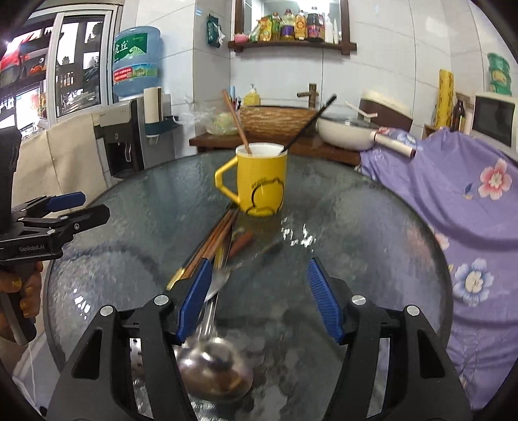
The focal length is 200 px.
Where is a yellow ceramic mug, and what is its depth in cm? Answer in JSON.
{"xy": [261, 171], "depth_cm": 29.6}
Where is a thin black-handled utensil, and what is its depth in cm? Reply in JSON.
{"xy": [295, 139], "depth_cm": 29.5}
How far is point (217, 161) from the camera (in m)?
0.586
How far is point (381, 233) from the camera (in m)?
0.294
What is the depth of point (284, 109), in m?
0.742
